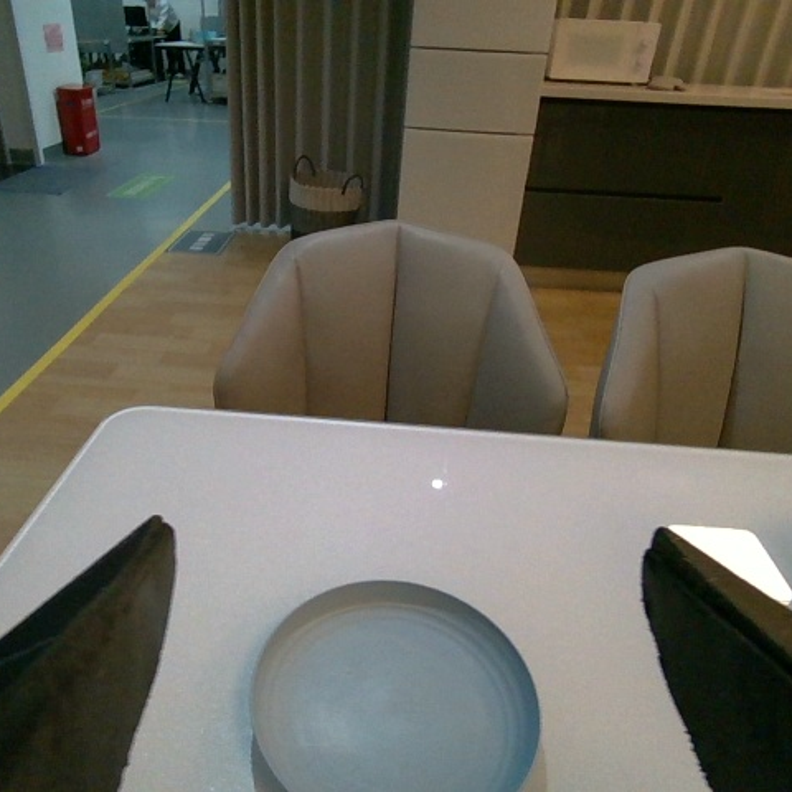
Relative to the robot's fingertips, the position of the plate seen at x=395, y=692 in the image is lower.
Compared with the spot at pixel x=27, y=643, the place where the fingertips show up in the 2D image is higher.
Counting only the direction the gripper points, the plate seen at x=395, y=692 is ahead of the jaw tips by 231 millimeters.
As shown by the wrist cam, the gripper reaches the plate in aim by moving down.
